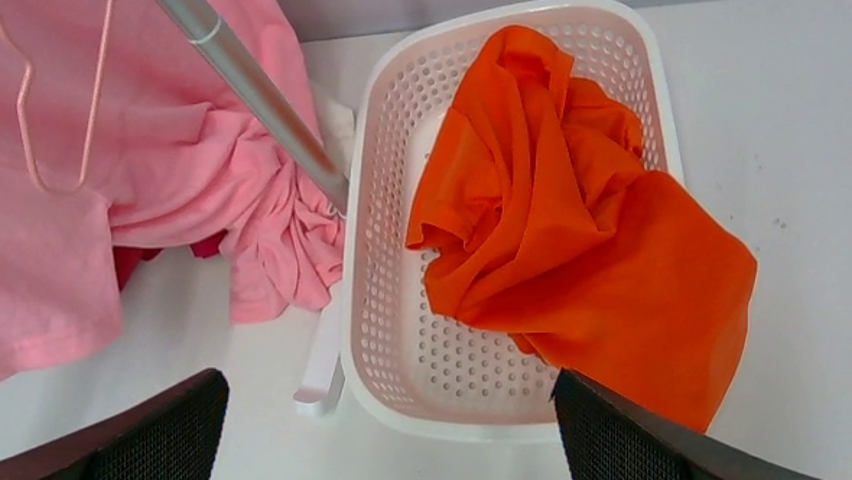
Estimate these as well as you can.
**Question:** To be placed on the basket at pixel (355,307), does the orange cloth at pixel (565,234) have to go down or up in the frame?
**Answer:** down

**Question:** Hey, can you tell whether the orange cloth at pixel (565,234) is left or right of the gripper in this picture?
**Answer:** right

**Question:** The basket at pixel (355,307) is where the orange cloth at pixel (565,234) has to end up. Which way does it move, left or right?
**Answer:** left

